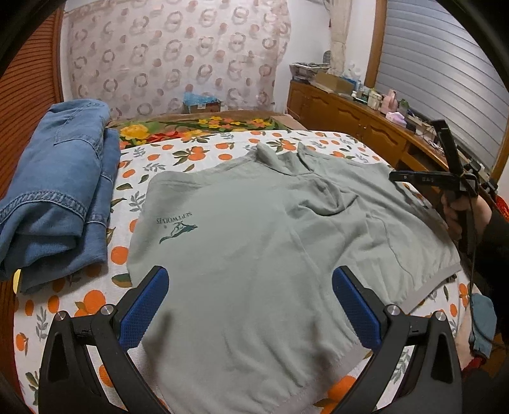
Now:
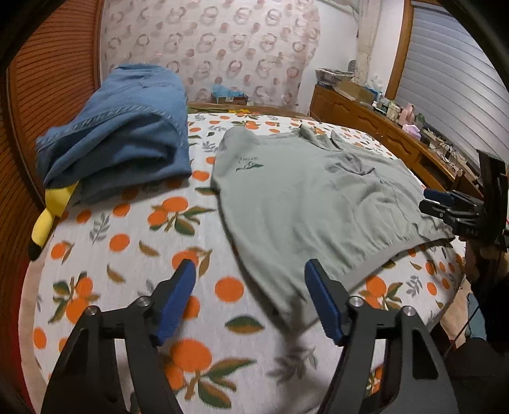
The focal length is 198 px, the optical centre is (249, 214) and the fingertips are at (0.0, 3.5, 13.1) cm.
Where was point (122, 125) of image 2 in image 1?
[19, 224]
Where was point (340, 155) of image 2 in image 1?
[310, 183]
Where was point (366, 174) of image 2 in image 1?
[347, 208]
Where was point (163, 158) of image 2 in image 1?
[68, 249]
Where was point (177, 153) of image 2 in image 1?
[87, 234]
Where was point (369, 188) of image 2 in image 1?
[348, 236]
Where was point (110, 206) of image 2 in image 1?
[45, 298]
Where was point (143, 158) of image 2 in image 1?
[48, 255]
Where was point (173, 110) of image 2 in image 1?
[67, 183]
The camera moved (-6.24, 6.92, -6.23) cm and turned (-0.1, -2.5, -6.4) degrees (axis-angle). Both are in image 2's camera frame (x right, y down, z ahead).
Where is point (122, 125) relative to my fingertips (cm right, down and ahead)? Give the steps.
Match in image 1: (19, 224)
Lens distortion: too large to triangulate
Depth ~ 14.2 cm
Right of the camera ~ -11.9 cm
Down from the camera ~ -8.2 cm
From the fingertips = (right, down, depth) - fingertips = (-11.9, -8.2, 14.2) - (0.0, 3.5, 13.1) = (-11.9, -11.7, 1.1) cm
If I closed now, would that point be between the fingertips? no
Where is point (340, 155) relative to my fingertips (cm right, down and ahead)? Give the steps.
Match in image 1: (310, 183)
Lens distortion: too large to triangulate
Depth ~ 29.9 cm
Right of the camera ~ 15.5 cm
Down from the camera ~ -10.0 cm
From the fingertips = (right, down, depth) - fingertips = (15.5, -10.0, 29.9) - (0.0, 3.5, 13.1) = (15.5, -13.5, 16.8) cm
If I closed now, would that point be between the fingertips? no
